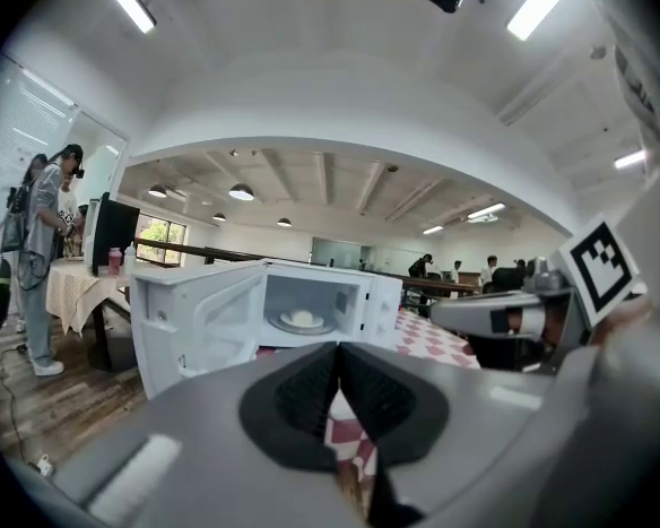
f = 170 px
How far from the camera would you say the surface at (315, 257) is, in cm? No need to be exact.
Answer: About 501 cm.
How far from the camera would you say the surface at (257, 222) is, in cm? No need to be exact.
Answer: About 487 cm.
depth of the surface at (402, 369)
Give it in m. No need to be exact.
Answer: About 0.06 m.
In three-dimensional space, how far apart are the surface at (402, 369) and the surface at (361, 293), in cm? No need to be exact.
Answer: About 50 cm.
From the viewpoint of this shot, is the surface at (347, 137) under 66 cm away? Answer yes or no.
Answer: No.
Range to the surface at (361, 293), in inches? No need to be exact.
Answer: About 22 in.
